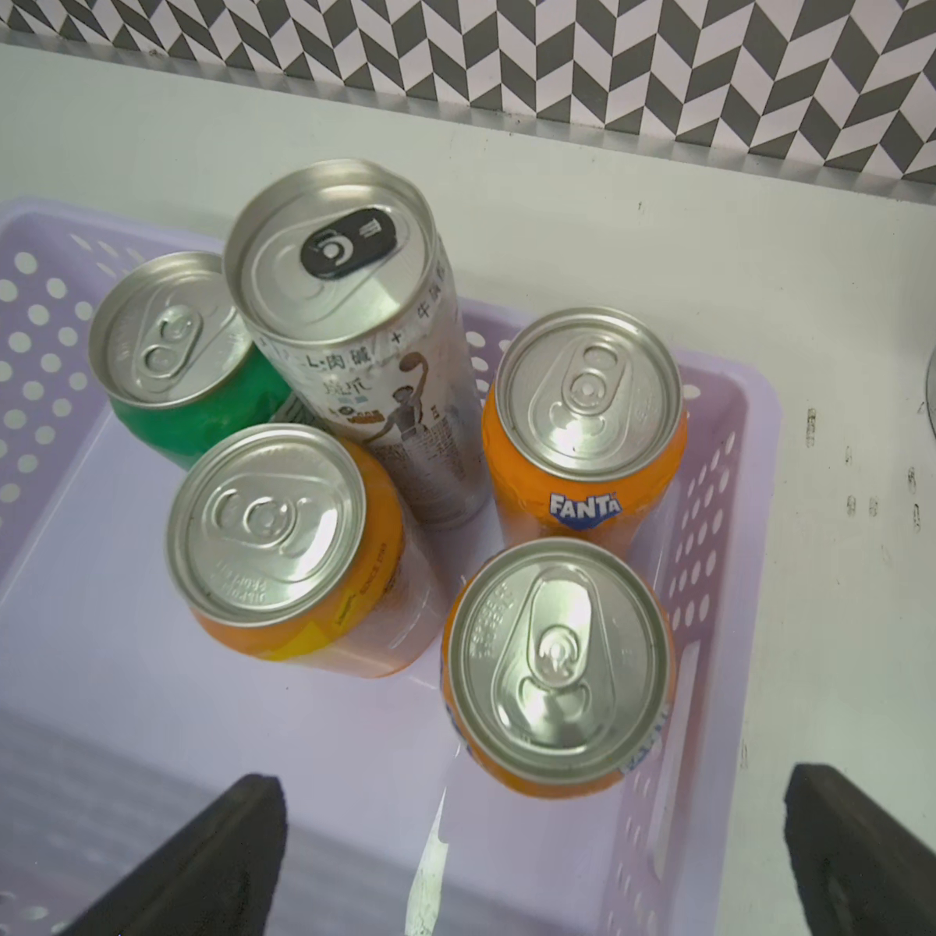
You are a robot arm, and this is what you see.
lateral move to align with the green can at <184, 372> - Left 10.0 centimeters
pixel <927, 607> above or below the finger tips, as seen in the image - Above
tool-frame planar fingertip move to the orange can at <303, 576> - Left 5.4 centimeters / up 0.6 centimeters
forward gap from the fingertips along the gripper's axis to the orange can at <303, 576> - 5.2 centimeters
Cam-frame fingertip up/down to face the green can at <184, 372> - Up
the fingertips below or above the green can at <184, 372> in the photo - Below
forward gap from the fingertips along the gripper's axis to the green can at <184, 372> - 9.5 centimeters
